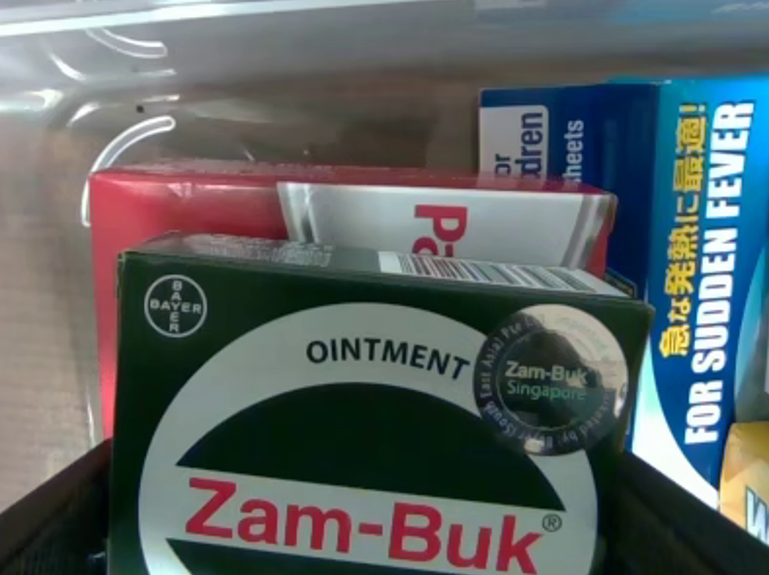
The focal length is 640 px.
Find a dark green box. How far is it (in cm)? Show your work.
Pixel: (371, 412)
Opposite edges: (118, 412), (623, 432)
Apparent size = sqrt((623 - 118)**2 + (432 - 412)**2) = 505 px
True size ~ 6.0 cm
Distance from the camera = focal length * true size / apparent size = 640 * 6.0 / 505 = 7.6 cm
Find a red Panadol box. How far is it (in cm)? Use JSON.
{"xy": [506, 221], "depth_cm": 10.1}
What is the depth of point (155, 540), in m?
0.078
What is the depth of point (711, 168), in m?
0.104
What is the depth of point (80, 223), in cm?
14.4
